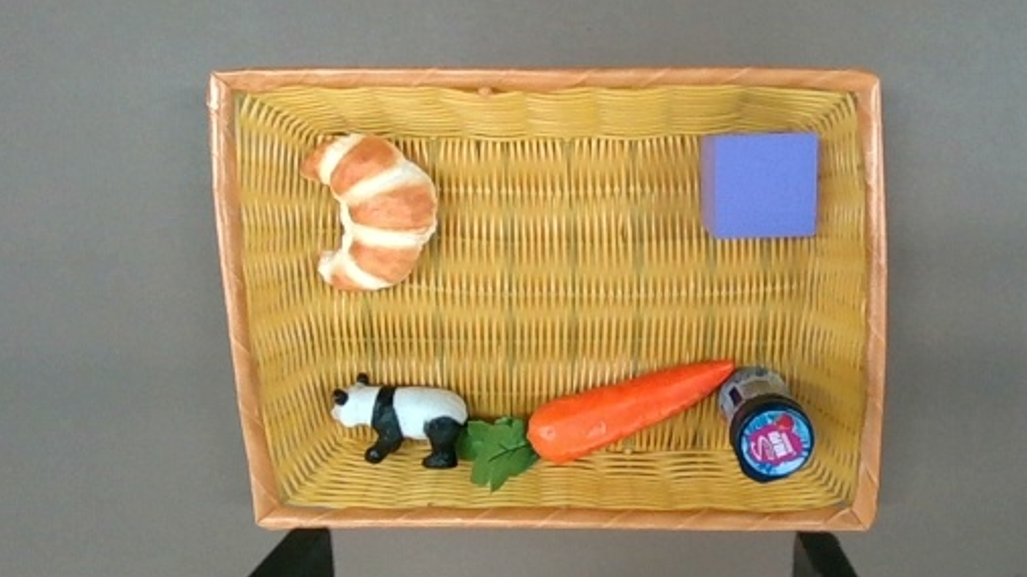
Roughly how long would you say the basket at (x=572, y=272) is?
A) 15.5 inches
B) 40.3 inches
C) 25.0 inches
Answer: A
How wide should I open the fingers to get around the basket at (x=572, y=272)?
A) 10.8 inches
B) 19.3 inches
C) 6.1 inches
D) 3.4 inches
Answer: A
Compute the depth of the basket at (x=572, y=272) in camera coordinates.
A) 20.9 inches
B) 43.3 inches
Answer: A
